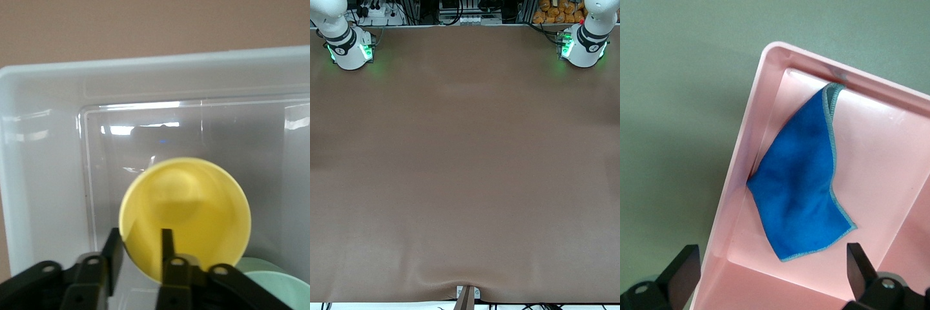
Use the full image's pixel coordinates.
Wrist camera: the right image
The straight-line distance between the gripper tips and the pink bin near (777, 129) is 18.6 centimeters.
